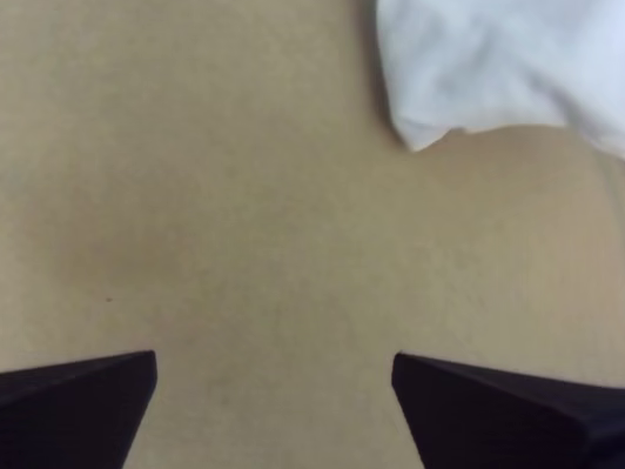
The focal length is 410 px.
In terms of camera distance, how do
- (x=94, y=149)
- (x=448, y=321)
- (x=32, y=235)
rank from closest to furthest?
(x=32, y=235) → (x=94, y=149) → (x=448, y=321)

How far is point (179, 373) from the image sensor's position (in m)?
0.168

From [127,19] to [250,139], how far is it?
0.103 metres

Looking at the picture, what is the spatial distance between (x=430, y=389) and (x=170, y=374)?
0.405ft

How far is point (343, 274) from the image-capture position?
0.709ft

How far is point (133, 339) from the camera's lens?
0.532 ft

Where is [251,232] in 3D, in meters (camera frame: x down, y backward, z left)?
(-0.001, -0.198, 0.030)

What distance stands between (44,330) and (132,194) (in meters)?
0.075

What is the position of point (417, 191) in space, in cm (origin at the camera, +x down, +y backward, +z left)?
(-2.8, -25.3, -6.7)

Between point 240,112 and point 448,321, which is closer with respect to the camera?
point 240,112

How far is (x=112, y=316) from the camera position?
0.525 feet

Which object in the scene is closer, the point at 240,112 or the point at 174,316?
the point at 174,316

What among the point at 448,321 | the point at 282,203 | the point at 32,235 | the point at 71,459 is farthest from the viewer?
the point at 448,321

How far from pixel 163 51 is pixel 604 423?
0.767 feet

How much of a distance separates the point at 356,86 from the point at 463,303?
0.157 meters

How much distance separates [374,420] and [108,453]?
0.166m

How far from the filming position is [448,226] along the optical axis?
259mm

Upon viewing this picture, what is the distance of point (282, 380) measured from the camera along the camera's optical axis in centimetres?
18.9

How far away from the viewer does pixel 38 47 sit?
16.4 cm

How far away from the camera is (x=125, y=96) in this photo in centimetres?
18.2

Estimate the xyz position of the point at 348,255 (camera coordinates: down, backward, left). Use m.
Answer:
(0.011, -0.220, -0.020)

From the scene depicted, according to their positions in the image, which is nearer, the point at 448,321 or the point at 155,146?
the point at 155,146

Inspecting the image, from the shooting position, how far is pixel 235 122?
0.206 meters
